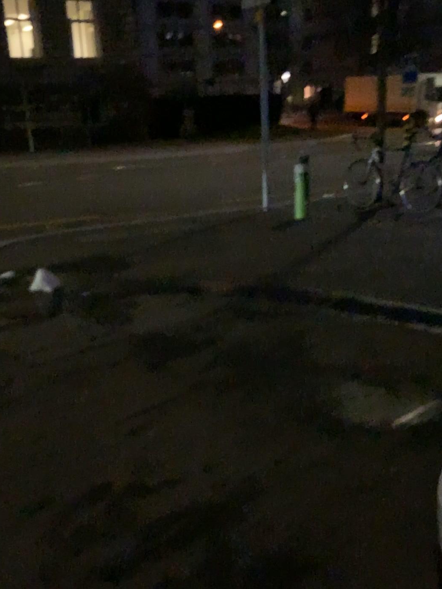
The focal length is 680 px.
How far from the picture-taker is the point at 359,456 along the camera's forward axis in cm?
287

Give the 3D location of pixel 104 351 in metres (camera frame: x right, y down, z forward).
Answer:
(-0.71, 0.35, 4.15)

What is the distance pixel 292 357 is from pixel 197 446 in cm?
119

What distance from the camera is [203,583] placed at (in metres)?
2.11

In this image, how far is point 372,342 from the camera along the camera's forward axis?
428 centimetres

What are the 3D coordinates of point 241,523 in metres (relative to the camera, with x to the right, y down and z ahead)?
(0.07, 0.83, 2.42)

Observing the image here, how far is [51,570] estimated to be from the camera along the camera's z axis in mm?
2168

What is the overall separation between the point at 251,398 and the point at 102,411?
0.75m

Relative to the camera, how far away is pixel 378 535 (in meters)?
2.32

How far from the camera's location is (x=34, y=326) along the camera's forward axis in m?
4.61

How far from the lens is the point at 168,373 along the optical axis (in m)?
3.80

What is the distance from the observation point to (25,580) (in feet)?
6.96

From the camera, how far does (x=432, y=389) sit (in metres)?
3.55

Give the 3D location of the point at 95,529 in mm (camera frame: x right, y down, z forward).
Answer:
(-447, 837, 2388)
